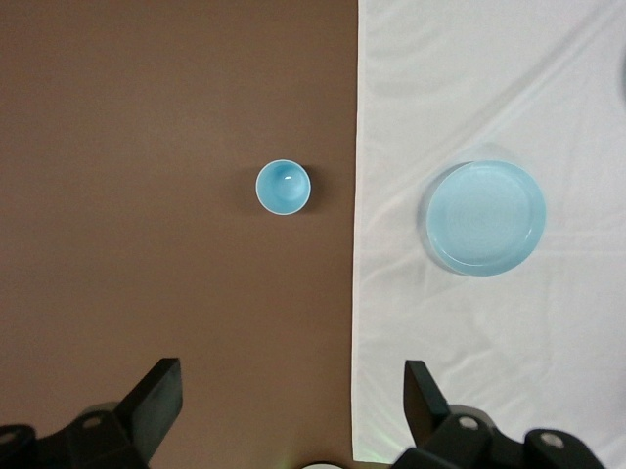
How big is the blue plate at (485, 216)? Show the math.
True size ~ 19.7 cm
Edges: (419, 218), (545, 218)
Apparent size = 545 - 419 = 126 px
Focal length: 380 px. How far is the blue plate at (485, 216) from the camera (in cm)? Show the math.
Distance from the camera = focal length * true size / apparent size = 380 * 19.7 / 126 = 59.4 cm
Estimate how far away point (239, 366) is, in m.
0.665
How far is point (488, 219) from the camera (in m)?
0.598
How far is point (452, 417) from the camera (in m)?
0.110
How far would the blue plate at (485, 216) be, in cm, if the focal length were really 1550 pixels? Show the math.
Distance from the camera = focal length * true size / apparent size = 1550 * 19.7 / 126 = 242.3 cm
